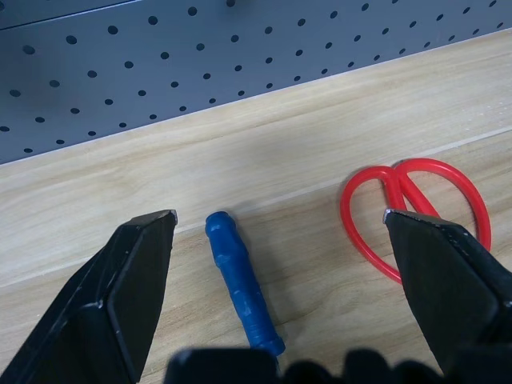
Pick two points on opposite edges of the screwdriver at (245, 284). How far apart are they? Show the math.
Actual span ~ 1.7 cm
Endpoints: (228, 291), (256, 280)
Apparent span = sqrt((256 - 228)**2 + (291 - 280)**2) = 30 px
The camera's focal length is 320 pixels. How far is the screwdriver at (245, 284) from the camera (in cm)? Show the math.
Depth = focal length * actual span / apparent span = 320 * 1.7 / 30 = 18.1 cm
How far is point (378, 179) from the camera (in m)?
0.218
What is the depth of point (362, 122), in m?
0.244
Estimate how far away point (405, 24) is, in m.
0.246
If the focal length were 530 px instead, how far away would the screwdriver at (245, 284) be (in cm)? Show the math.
Depth = focal length * actual span / apparent span = 530 * 1.7 / 30 = 30.0 cm
